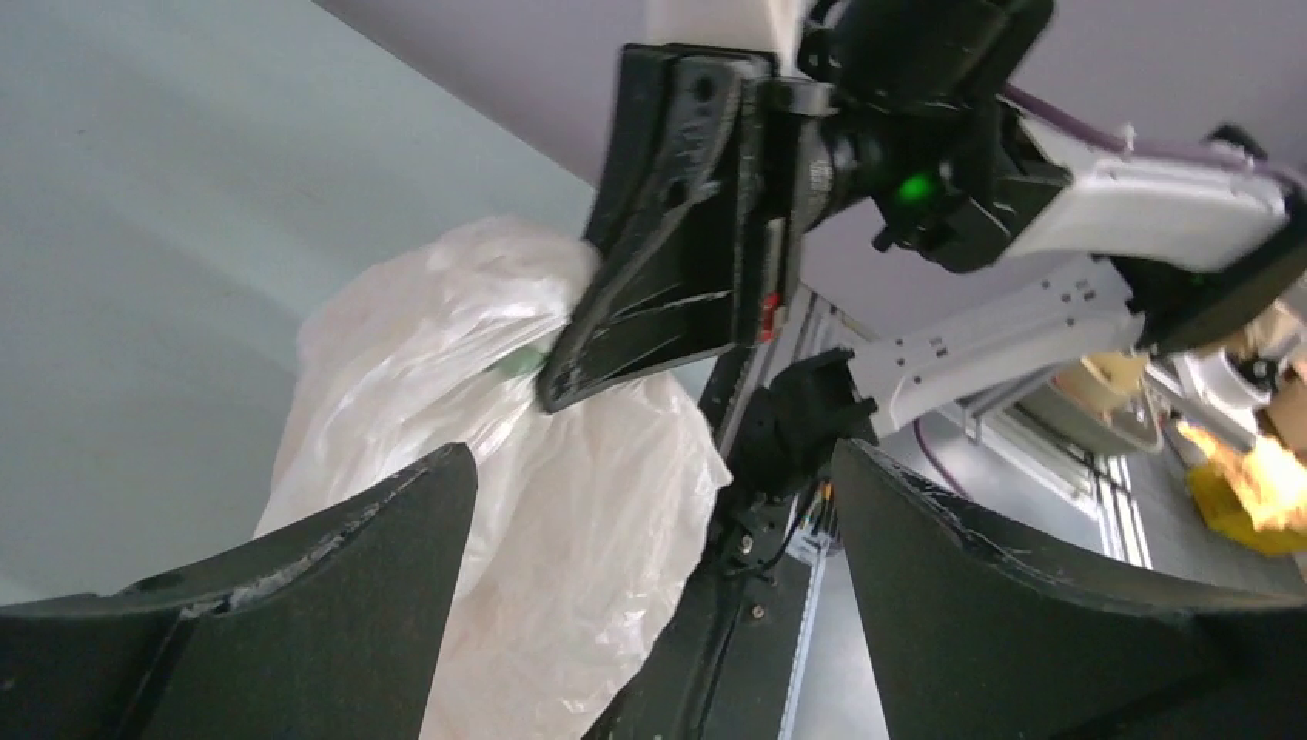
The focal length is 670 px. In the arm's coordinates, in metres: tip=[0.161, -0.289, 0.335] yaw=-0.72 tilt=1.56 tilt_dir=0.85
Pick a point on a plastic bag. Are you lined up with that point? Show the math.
Plastic bag: pixel (424, 346)
Going straight down, the gripper lands at: (506, 629)
Error right in the picture ~ -0.054 m
Error up in the picture ~ 0.042 m
Picture right, in the arm's axes = (cos(yaw), sin(yaw)) = (cos(-0.72), sin(-0.72)) = (0.752, -0.659)
Picture up, in the arm's axes = (-sin(yaw), cos(yaw)) = (0.659, 0.752)
Move = error right * picture right + error up * picture up = -0.054 * (0.752, -0.659) + 0.042 * (0.659, 0.752) = (-0.013, 0.067) m
Target = tip + move = (0.161, -0.289) + (-0.013, 0.067) = (0.148, -0.222) m
Length of the move = sqrt((-0.013)**2 + 0.067**2) = 0.068 m
Lined up (within 0.02 m)? 0.068 >= 0.02, so no
